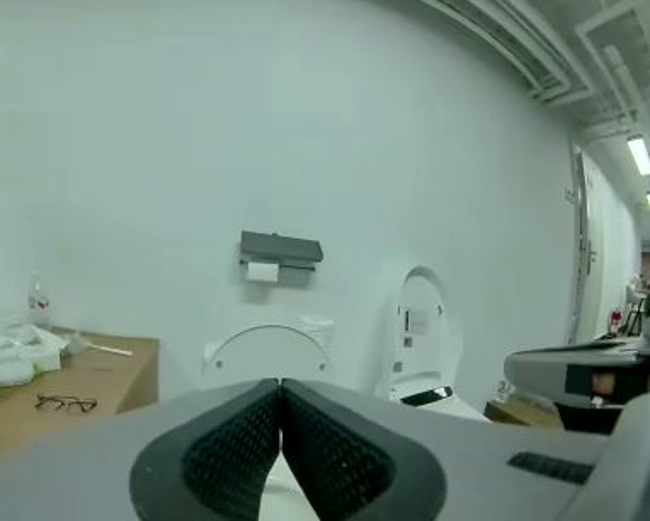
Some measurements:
camera to point (164, 397) longer than camera to point (235, 423)? True or false?
True
Camera-to-point (205, 278) range? A rough figure will do. Reply in plain English.
Looks like 32 inches.
Based on this photo, what's the distance between point (373, 331) and point (336, 121)? A rough figure will do. Reply in plain English.
Just about 35 inches.
Let me know the depth of point (336, 121). A rough figure will do. Reply in plain English.
Approximately 39 inches.
From the viewpoint of this shot, is point (399, 256) under 30 inches away? True or false?
False
For this image, determine the depth of point (273, 310). A rough figure will do. Reply in plain English.
Maybe 36 inches.
From this vantage point, how far off is point (373, 331)? A rough figure will do. Reply in plain English.
Roughly 43 inches.
